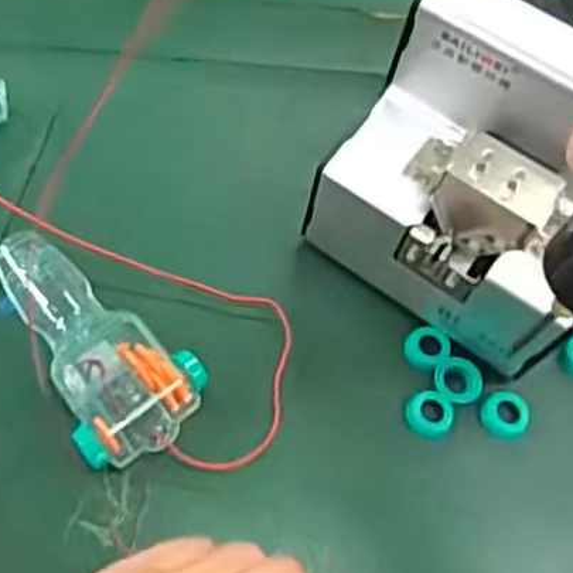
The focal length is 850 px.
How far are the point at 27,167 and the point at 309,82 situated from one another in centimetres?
17.0

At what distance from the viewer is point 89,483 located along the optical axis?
39.7 cm

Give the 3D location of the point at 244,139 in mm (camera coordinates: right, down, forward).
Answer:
(-24, -84, 479)

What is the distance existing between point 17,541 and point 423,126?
26.3 cm

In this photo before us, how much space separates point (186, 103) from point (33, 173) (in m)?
0.10

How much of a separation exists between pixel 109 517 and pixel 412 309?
179mm

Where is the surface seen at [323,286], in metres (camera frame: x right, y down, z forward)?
(0.018, -0.001, 0.461)

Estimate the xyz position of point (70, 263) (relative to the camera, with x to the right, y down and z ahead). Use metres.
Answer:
(-0.109, -0.011, 0.422)

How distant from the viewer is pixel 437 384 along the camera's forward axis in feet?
1.42

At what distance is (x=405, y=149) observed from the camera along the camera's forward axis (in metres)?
0.40

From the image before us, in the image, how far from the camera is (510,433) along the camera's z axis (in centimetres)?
42.9

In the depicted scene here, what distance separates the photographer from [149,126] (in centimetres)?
46.9

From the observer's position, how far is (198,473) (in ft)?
1.35

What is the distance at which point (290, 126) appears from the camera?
1.589ft

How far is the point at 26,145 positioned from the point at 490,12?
258 millimetres

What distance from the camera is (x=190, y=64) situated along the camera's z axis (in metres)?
0.49

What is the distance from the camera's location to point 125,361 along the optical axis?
402 millimetres
